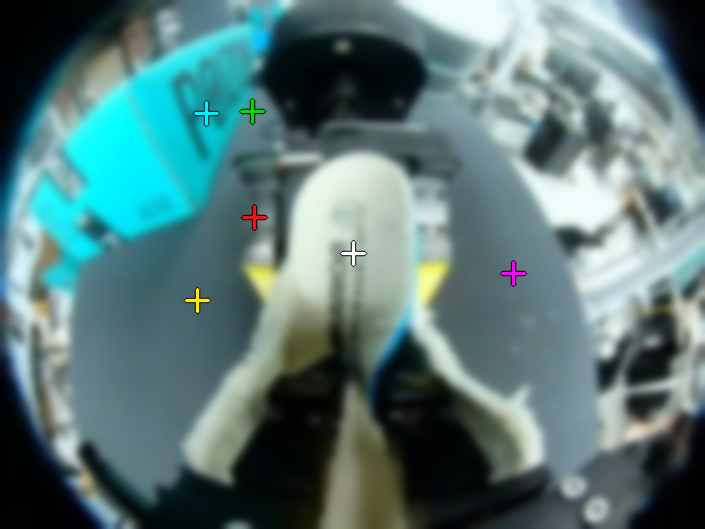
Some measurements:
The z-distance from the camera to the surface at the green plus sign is 0.271 m.
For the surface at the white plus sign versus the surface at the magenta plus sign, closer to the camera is the surface at the white plus sign.
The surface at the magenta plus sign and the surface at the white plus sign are 0.153 m apart.
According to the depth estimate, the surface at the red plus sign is 0.124 m from the camera.
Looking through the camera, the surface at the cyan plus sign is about 0.166 m away.
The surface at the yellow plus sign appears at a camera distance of 0.152 m.
